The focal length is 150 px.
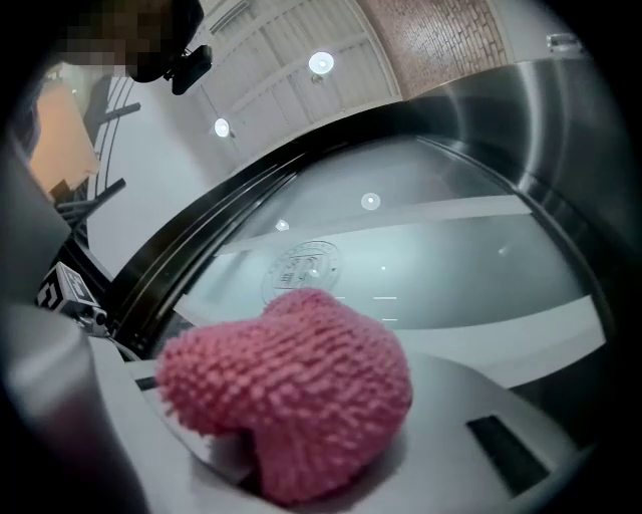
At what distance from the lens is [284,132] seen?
3.52 m

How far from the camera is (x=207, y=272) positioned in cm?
34.5

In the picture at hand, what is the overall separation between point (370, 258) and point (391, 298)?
0.06 meters

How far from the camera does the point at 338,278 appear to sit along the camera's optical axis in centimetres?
16.7

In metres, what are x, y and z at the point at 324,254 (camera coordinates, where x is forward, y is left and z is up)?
(0.208, -0.005, 0.003)

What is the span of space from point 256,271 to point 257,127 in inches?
210.81

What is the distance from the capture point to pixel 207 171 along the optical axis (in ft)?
12.18

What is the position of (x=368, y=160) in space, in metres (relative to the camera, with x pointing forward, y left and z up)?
(0.492, -0.177, 0.360)

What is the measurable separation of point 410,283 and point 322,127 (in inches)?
49.91

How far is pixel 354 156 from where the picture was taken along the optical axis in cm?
63.7

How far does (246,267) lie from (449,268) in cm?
31.0

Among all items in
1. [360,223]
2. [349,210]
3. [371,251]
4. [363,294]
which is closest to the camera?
[363,294]

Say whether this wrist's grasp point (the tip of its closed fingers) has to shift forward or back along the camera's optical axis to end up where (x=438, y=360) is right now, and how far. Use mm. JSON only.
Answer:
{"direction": "back", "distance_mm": 31}

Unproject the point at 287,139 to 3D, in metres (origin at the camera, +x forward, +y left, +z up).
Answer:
(3.488, 0.922, 3.241)

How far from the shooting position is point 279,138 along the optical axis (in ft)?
11.99

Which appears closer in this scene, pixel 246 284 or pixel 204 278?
pixel 246 284

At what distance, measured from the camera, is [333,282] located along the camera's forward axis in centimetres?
16.7

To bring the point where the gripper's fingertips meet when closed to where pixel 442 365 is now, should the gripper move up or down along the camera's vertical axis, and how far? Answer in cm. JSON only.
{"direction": "down", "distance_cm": 2.1}

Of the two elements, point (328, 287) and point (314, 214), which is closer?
point (328, 287)

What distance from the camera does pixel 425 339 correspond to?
9.0cm

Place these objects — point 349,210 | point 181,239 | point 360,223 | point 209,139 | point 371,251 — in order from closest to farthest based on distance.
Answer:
point 371,251
point 360,223
point 349,210
point 181,239
point 209,139

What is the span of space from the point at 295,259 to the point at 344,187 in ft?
0.83

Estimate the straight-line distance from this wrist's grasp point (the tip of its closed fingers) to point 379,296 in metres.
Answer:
0.07

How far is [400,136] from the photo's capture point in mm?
692

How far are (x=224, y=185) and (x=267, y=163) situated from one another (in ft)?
1.93

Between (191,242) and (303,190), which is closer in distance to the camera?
(191,242)

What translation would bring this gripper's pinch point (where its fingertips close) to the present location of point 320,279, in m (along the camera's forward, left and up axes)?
(0.071, -0.006, 0.026)
